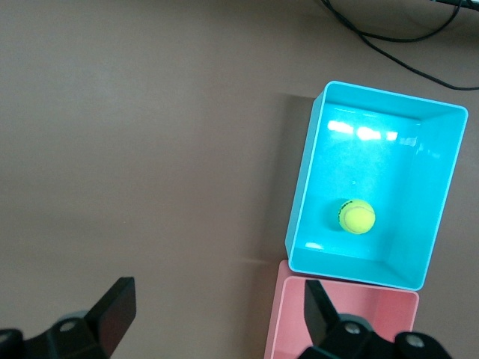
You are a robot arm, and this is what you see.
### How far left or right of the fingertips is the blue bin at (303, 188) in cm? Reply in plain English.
Just about 12cm to the right.

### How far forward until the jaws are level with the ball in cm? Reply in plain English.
Approx. 35cm.

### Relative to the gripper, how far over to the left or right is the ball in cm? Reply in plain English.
22cm to the right, more or less.

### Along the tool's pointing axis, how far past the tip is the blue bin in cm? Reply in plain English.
33cm ahead.

